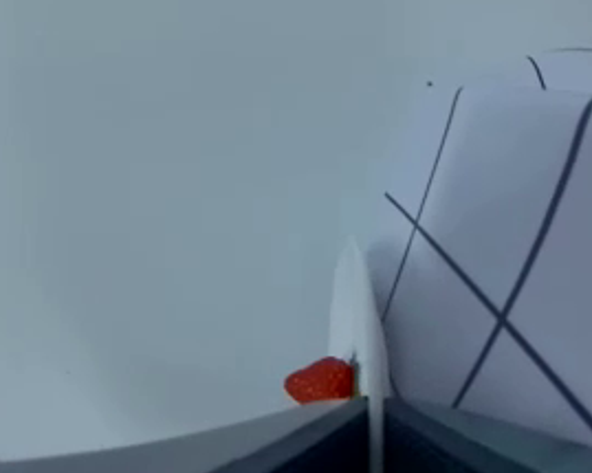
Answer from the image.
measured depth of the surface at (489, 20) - 6.6 in
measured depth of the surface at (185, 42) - 7.9 in
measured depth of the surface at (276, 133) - 9.0 in
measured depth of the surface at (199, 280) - 10.9 in
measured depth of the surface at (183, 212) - 10.2 in
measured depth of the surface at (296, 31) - 7.8 in
